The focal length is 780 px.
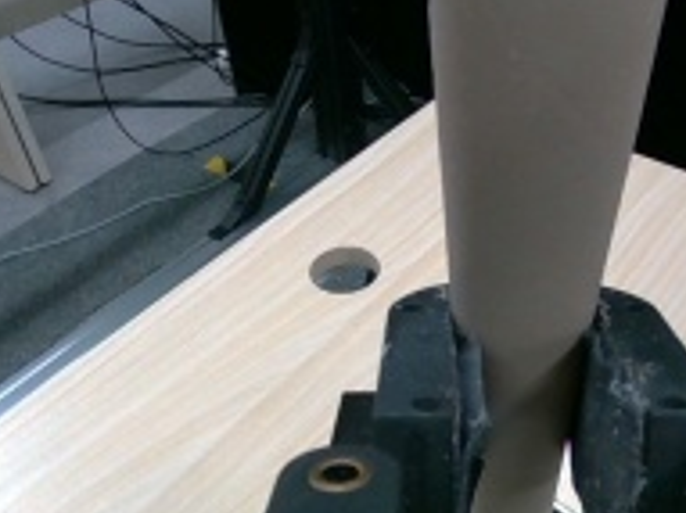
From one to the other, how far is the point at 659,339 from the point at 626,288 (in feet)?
1.50

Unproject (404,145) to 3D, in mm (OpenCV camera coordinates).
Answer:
(54, -94, 666)

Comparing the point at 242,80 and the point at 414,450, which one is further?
the point at 242,80

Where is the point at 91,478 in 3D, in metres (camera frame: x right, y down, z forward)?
(-0.135, 0.122, 0.442)

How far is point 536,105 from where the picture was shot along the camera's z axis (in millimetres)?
69

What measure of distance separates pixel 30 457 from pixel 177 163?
132.3 cm

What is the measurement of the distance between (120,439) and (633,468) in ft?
1.39

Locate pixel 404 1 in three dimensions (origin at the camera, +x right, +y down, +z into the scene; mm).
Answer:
(117, -471, 1462)

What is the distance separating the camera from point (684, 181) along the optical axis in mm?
600

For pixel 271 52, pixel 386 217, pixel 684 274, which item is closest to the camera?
pixel 684 274

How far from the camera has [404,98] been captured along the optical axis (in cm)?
151.6

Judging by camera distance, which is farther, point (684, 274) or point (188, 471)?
point (684, 274)

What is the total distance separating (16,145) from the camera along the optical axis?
5.297 feet

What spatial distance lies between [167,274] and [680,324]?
1120 mm

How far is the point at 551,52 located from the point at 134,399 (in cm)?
45.1

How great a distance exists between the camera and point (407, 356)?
0.09 metres

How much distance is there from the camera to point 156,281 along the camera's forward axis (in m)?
1.46

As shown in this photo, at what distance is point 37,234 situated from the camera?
5.185 ft

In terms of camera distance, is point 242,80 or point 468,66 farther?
point 242,80

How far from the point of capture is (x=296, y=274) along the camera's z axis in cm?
55.4

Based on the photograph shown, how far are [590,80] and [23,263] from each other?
1569 mm

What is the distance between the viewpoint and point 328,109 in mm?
1551

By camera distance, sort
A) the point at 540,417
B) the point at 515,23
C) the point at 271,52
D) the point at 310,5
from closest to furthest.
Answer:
1. the point at 515,23
2. the point at 540,417
3. the point at 310,5
4. the point at 271,52
